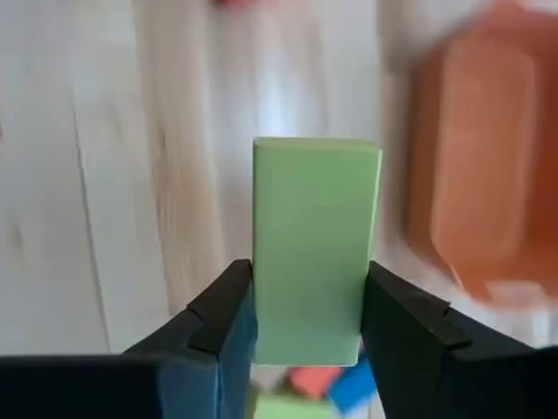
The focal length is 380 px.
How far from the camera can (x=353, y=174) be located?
0.089 metres

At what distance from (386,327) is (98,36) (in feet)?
0.833

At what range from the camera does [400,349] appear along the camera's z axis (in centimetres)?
7.3

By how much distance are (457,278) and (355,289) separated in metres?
0.213

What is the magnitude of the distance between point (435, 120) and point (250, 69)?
0.458ft

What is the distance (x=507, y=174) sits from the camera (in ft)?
1.101

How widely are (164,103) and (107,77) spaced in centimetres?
3.9

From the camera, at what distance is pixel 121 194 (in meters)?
0.256

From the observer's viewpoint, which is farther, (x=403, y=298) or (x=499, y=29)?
(x=499, y=29)

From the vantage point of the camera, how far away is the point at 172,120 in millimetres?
259

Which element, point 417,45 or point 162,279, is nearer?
point 162,279

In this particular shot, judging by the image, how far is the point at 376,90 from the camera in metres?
0.297

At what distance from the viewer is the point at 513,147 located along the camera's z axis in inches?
13.10

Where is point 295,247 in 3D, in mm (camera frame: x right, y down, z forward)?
(4, 9, 94)

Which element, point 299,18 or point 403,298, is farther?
point 299,18

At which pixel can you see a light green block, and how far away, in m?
(310,247), 0.093 m

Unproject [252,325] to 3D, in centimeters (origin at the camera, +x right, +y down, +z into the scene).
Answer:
(-0.7, 2.9, 9.4)

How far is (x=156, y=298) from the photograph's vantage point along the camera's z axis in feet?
0.886
